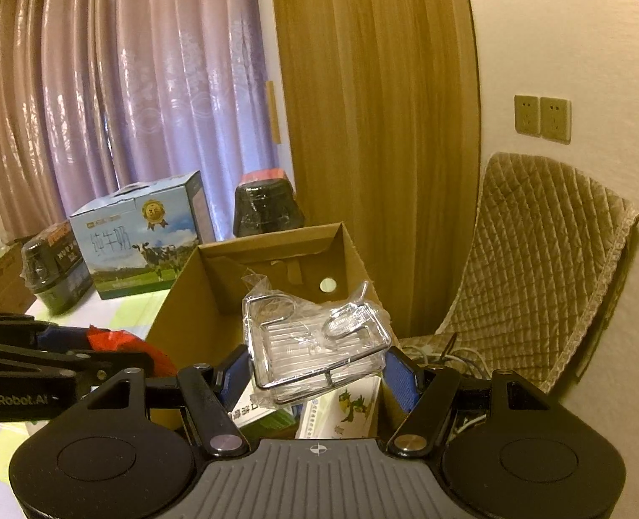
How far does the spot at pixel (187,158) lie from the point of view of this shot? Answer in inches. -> 53.5
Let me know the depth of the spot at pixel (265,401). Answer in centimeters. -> 11.8
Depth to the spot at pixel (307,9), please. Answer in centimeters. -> 52.9
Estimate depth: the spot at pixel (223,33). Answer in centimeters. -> 112.0
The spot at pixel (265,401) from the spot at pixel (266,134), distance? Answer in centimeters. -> 141.6
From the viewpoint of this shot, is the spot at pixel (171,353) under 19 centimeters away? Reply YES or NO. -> NO
